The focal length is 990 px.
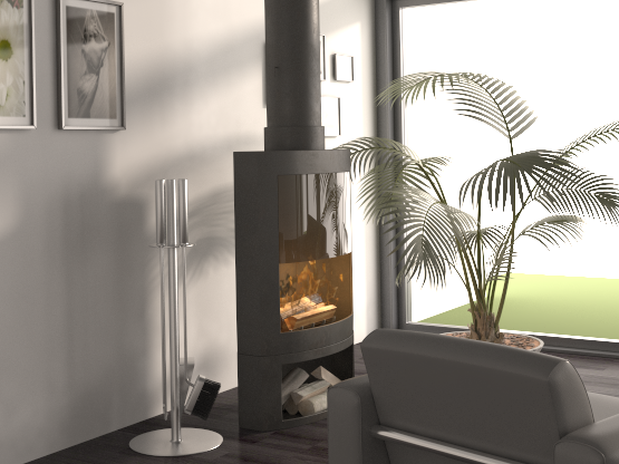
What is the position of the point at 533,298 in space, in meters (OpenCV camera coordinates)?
(1.80, 0.53, 8.10)

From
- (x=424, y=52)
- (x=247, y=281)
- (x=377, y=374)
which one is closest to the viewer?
(x=377, y=374)

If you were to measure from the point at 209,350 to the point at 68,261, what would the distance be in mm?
1110

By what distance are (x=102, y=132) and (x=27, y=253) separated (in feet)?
2.19

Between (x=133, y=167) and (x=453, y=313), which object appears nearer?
(x=133, y=167)

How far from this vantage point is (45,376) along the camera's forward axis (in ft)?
13.5

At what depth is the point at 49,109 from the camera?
13.4 feet

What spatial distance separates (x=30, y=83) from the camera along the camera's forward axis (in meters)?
3.96

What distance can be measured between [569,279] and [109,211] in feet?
19.0

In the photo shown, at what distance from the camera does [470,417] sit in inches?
107

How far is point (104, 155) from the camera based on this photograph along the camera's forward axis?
4.37m

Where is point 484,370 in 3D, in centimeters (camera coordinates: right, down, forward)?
(45, 36, 262)

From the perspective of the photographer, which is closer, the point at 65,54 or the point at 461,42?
the point at 65,54

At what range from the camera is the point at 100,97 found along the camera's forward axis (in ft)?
14.1

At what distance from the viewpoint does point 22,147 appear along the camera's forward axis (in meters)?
3.96

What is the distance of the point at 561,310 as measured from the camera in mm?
7494

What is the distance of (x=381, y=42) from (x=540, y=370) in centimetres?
427

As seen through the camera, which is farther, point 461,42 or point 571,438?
point 461,42

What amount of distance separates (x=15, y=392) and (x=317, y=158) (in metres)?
1.64

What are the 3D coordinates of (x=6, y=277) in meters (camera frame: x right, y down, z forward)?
(-1.20, 0.18, 3.92)

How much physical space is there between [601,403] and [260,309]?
1649 mm

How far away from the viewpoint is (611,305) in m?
7.71

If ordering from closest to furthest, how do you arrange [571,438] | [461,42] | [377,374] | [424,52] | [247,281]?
[571,438] → [377,374] → [247,281] → [424,52] → [461,42]
